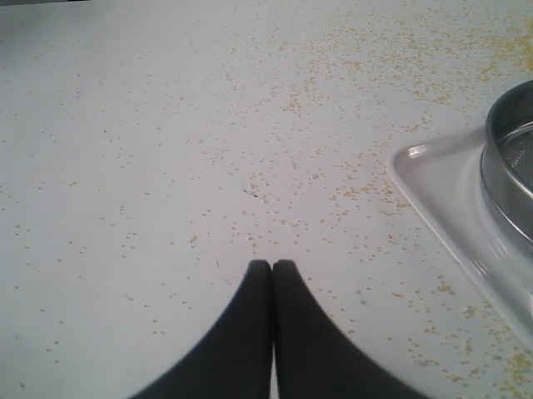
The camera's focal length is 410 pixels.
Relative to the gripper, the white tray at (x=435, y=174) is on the right.
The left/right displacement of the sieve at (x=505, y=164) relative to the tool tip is 14.9 centimeters right.
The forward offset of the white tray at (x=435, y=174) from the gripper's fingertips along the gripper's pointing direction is 20.9 centimeters.
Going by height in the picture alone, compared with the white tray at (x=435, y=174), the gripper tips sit lower.
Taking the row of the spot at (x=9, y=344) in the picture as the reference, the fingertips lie above it.
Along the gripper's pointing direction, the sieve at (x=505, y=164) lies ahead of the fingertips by 14.7 centimeters.
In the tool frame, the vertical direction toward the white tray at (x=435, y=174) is down.
